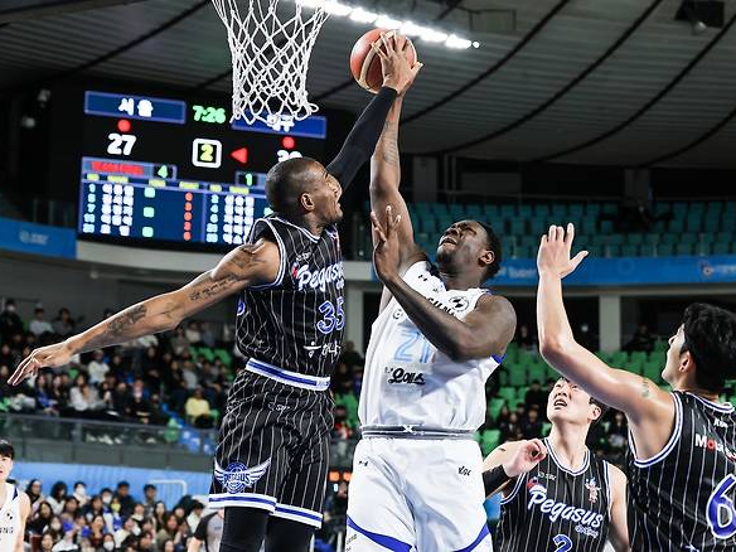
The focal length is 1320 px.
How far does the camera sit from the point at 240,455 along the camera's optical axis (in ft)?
18.7

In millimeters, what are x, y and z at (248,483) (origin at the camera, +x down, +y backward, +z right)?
(886, -5640, -509)

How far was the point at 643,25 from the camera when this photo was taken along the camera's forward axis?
81.7ft

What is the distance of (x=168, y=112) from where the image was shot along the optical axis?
21.1 meters

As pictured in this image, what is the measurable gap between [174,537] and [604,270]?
1531 cm

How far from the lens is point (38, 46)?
24385mm

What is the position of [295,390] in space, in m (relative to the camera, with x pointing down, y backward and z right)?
(0.50, -5.80, -0.32)

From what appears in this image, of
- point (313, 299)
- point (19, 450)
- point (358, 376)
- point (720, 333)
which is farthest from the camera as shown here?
point (358, 376)

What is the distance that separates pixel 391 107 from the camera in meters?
6.90

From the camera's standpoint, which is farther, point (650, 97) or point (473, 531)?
point (650, 97)

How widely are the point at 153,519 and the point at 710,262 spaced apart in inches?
638

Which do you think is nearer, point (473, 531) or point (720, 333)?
point (720, 333)

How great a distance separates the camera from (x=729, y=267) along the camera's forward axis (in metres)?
29.2

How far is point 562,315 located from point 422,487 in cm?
139

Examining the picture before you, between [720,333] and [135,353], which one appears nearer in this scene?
[720,333]

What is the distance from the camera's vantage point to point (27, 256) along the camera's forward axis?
2626 centimetres

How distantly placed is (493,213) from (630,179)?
4.79 metres

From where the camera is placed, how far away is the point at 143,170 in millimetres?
21400

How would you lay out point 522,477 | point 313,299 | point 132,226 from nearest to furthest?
point 313,299, point 522,477, point 132,226

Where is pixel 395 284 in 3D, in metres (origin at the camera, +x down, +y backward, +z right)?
(0.03, -5.36, 0.11)

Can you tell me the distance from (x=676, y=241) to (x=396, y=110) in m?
23.9

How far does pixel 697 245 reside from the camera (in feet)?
97.1

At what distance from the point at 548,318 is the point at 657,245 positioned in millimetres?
25766
